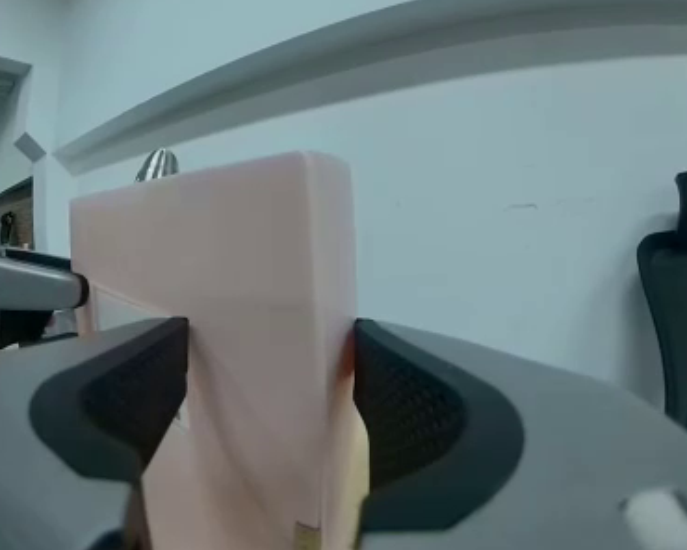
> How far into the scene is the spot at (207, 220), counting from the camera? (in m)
0.086 metres.
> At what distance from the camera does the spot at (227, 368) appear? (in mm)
97 millimetres.
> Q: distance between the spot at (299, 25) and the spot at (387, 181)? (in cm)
47.7 centimetres.
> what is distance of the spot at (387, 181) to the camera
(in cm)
72.6 centimetres.
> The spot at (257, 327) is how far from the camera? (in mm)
89 millimetres.
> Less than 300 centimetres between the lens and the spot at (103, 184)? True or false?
True.
